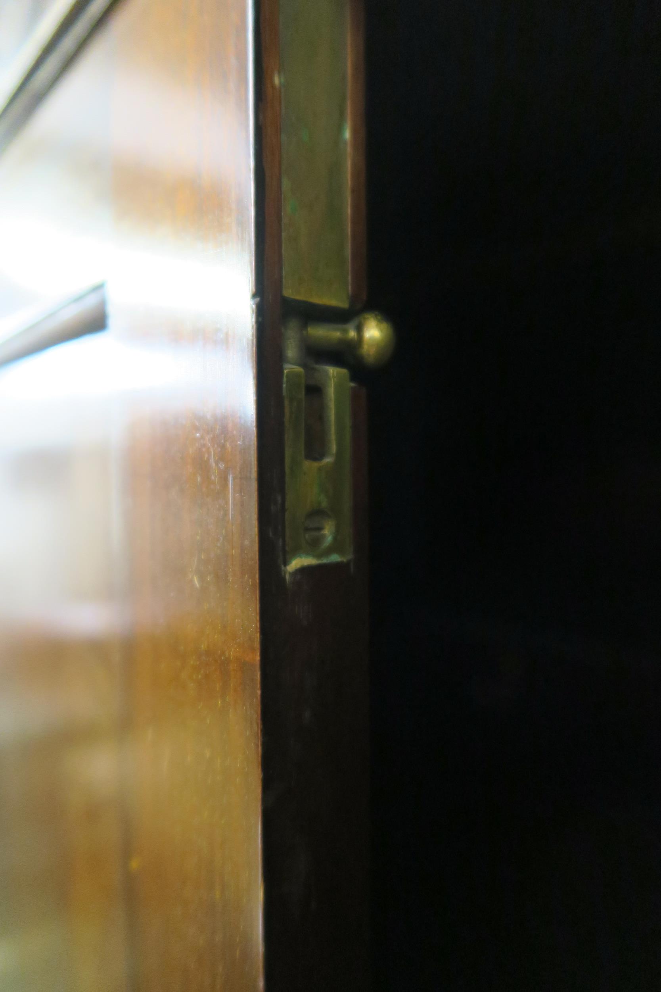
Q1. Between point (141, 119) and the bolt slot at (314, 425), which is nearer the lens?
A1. bolt slot at (314, 425)

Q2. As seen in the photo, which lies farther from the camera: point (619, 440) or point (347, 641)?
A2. point (619, 440)

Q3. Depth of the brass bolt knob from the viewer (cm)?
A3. 17.8

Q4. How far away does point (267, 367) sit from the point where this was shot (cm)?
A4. 16.3

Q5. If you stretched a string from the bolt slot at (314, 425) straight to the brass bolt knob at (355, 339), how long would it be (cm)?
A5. 2.1

